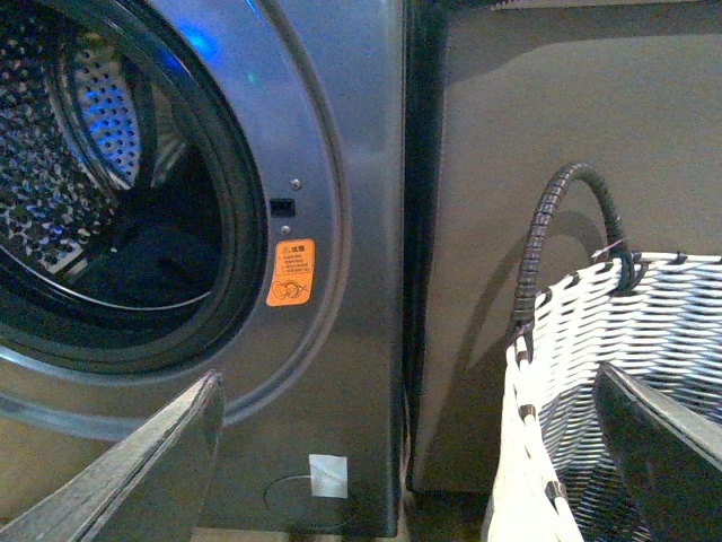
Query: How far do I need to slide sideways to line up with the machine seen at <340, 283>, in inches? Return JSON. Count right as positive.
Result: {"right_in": -1.0}
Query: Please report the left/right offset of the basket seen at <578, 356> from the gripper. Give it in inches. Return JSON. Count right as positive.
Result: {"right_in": 6.4}
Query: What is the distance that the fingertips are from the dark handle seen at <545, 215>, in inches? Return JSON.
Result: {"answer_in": 7.0}
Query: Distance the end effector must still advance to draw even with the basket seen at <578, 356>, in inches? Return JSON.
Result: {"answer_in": 7.8}
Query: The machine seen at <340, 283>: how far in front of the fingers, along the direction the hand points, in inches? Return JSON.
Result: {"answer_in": 8.9}
